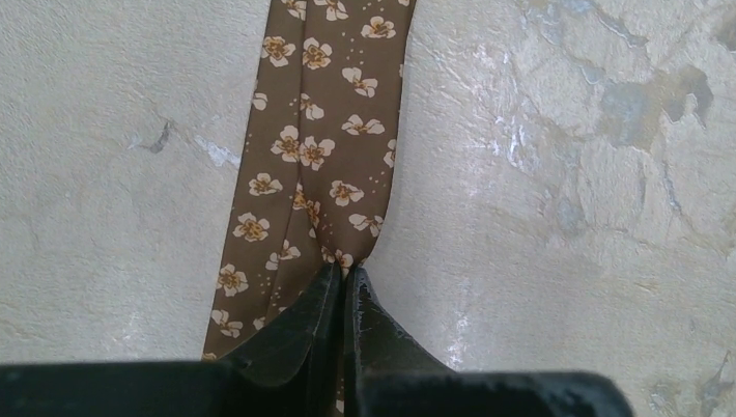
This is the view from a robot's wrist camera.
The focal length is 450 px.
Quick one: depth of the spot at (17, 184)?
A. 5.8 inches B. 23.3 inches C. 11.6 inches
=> A
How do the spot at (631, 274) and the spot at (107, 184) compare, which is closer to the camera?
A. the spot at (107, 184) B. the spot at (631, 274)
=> A
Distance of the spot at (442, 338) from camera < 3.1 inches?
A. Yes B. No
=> B
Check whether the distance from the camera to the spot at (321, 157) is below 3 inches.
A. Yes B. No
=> B
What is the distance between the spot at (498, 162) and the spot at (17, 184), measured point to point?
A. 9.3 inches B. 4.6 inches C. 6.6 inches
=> C
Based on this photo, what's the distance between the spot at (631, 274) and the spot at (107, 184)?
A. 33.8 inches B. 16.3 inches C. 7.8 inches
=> C
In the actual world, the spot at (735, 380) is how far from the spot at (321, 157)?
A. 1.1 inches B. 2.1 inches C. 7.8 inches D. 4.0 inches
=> C
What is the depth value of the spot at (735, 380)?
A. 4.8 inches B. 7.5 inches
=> B
